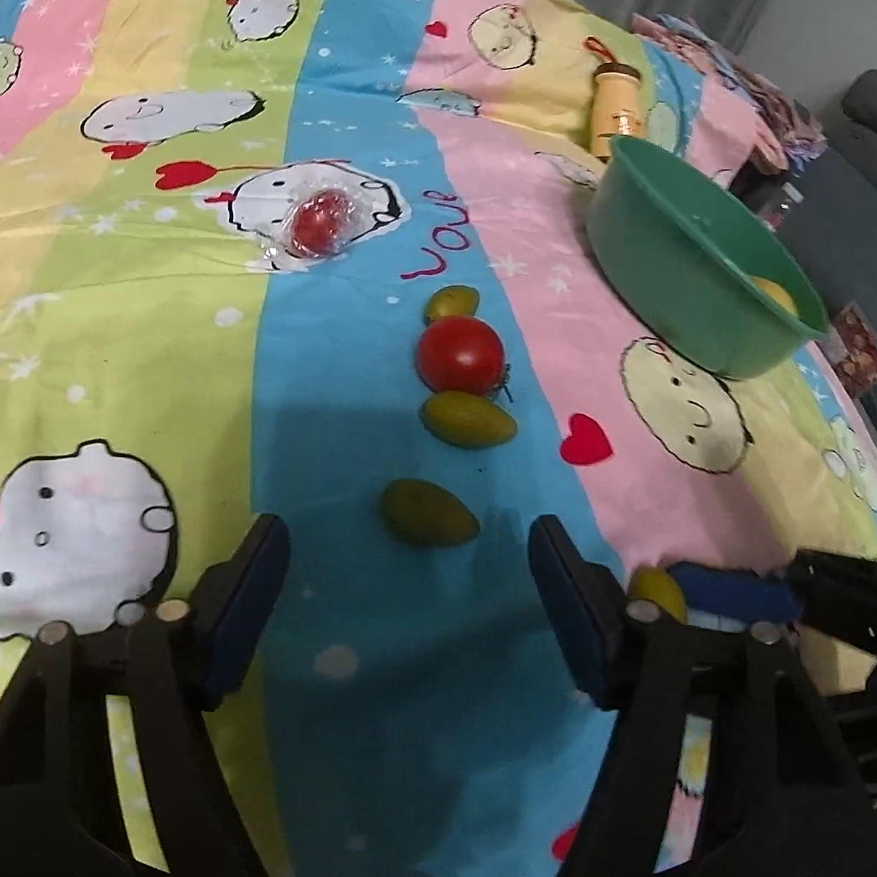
Input: Would you mind estimating how wide the green-yellow fruit at column 420, row 512 is in cm?
Output: ~1.9 centimetres.
Input: Determine whether the red fruit at column 460, row 349 is wider than 1.6 centimetres. Write 1 for yes and 0 for no.
Output: 1
Input: What's the end-to-end length of the green-yellow fruit at column 420, row 512 in cm?
Output: ~2.7 centimetres.
Input: What distance is there between the green bowl at column 677, row 244 and the red fruit at column 460, row 349 in cm?
Output: ~14.5 centimetres.
